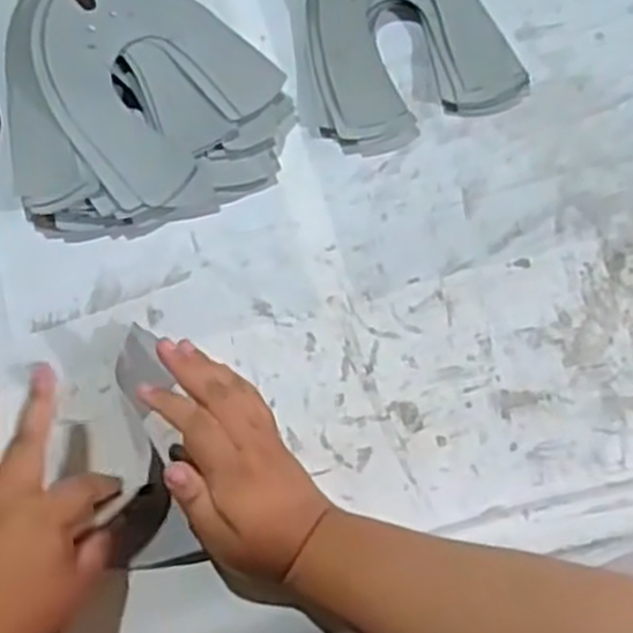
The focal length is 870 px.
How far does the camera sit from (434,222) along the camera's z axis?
2.212 ft

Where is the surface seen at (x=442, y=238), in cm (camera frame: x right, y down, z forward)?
(9.5, -6.0, 67.0)

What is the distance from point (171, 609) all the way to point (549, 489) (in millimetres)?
270

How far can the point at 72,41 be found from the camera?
61.7 cm

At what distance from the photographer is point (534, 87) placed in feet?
2.336

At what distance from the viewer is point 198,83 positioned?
2.114 ft

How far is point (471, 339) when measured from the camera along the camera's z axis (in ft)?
2.144

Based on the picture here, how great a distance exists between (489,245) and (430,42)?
0.175 meters

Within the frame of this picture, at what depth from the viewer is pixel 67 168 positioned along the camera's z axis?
0.609 meters

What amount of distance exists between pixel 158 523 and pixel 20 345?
16.0cm

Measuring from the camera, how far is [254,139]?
65.3 centimetres

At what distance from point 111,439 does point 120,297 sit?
10.4 cm

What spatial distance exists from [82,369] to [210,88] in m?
0.230

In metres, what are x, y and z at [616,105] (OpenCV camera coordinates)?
(0.241, -0.171, 0.718)

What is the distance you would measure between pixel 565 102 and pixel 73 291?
1.372ft

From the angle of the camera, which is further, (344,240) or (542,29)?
(542,29)

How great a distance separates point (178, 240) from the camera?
25.32 inches

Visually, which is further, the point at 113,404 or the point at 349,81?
the point at 349,81

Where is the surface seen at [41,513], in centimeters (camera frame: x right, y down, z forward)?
(-15.8, 11.3, 49.4)

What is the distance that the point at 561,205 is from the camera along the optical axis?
0.692m
